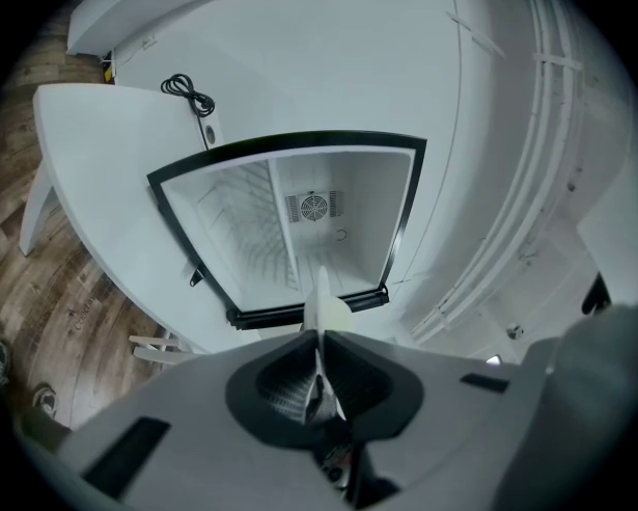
What's the depth to the spot at (434, 211)?
A: 115.8 cm
B: 204.7 cm
C: 361.8 cm
D: 65.5 cm
Answer:
A
Relative to the spot at (261, 196), how far back does the spot at (430, 265) sit?
A: 74.4 cm
B: 127.6 cm
Answer:
B
Who is nearer to the camera, the spot at (452, 335) or the spot at (319, 111)?
A: the spot at (452, 335)
B: the spot at (319, 111)
Answer:
B
For the spot at (393, 231) and the spot at (431, 323), which is farther from the camera?
A: the spot at (431, 323)
B: the spot at (393, 231)
Answer:
A
Please give distance of the spot at (430, 265) from the spot at (434, 211).
A: 40.4 cm
B: 82.2 cm
Answer:
B
